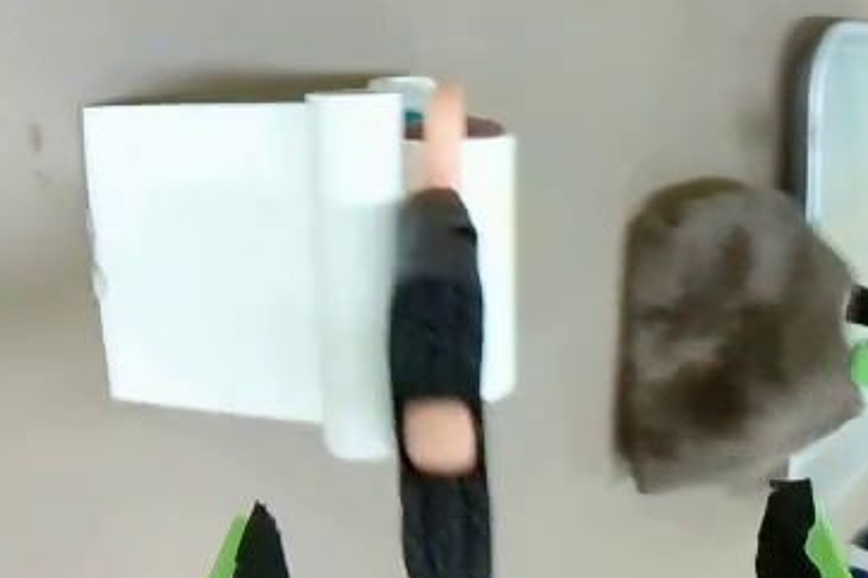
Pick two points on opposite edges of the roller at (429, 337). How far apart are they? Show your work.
Actual size ≈ 2.0 cm
Edges: (388, 339), (482, 336)
Size in the image = √((482 - 388)² + (339 - 336)²) = 94 px
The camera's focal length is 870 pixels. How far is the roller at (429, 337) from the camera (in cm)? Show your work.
Distance = focal length · actual size / size in the image = 870 · 2.0 / 94 = 18.5 cm
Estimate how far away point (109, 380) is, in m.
0.290
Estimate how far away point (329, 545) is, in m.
0.362
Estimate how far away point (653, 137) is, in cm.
45.2
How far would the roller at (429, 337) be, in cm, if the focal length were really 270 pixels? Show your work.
Distance = focal length · actual size / size in the image = 270 · 2.0 / 94 = 5.7 cm
